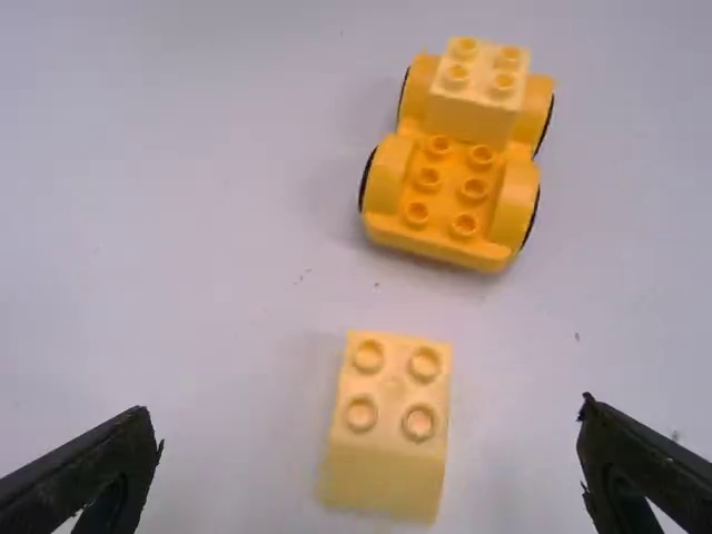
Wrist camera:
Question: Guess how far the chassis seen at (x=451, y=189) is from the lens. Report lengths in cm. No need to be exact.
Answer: 15

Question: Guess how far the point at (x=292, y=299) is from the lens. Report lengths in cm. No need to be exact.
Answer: 16

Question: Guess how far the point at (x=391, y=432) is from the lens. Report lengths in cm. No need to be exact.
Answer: 12

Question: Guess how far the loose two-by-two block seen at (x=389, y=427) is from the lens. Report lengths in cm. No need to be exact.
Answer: 12

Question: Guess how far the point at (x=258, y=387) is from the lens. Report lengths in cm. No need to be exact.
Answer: 14

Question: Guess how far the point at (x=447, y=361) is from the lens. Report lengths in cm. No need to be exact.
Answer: 13

